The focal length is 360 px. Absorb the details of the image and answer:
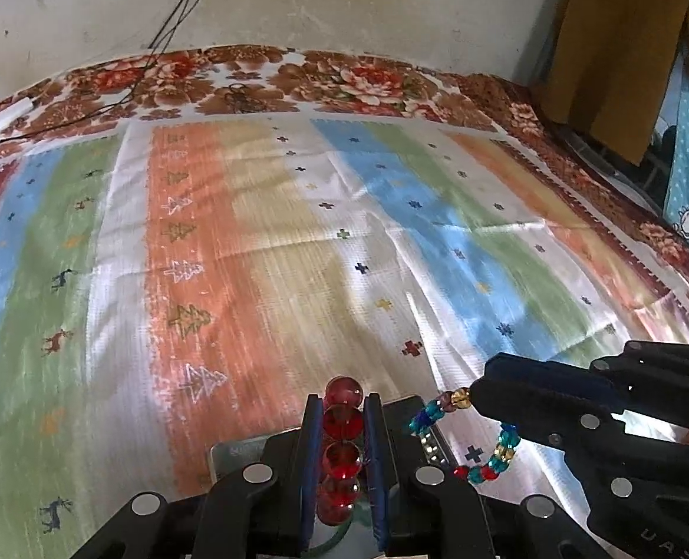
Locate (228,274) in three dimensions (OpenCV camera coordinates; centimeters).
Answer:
(-11.9, -0.6, 36.0)

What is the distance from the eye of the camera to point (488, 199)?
1.985 feet

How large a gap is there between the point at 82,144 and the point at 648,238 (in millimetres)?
1286

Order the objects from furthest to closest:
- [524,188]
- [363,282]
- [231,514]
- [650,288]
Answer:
[524,188]
[650,288]
[363,282]
[231,514]

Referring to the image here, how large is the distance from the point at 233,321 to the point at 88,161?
43.6cm

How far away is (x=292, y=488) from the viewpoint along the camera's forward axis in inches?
2.77

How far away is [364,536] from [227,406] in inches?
5.60

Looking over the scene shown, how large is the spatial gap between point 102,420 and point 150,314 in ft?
0.37

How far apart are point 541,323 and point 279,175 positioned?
1.350 feet

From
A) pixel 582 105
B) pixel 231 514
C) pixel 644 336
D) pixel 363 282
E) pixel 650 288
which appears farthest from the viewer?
pixel 582 105

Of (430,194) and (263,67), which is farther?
(263,67)

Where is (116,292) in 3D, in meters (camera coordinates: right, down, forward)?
(-0.228, 0.007, 0.312)

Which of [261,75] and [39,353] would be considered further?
[261,75]

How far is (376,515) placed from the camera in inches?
2.56

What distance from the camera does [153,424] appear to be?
23.0 centimetres

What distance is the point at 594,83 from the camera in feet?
2.69

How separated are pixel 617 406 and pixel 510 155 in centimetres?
90.7

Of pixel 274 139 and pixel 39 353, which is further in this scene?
pixel 274 139

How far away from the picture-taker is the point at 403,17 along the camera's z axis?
898 millimetres

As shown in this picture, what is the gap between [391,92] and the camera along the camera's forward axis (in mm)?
885

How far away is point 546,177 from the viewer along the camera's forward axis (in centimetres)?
81.3

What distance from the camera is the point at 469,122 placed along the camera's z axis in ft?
3.07

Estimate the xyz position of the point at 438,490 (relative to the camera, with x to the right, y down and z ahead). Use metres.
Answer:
(0.020, 0.045, 0.066)
